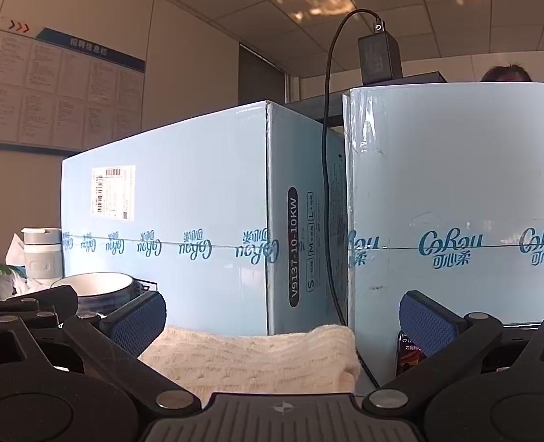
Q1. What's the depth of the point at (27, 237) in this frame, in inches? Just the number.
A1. 21.4

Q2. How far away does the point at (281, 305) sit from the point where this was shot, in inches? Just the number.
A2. 13.0

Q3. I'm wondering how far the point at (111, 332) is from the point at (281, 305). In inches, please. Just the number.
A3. 9.9

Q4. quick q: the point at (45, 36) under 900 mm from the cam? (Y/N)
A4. N

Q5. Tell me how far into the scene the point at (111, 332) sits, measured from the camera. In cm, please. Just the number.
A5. 8.9

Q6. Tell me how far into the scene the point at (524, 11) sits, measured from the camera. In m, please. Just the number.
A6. 2.176

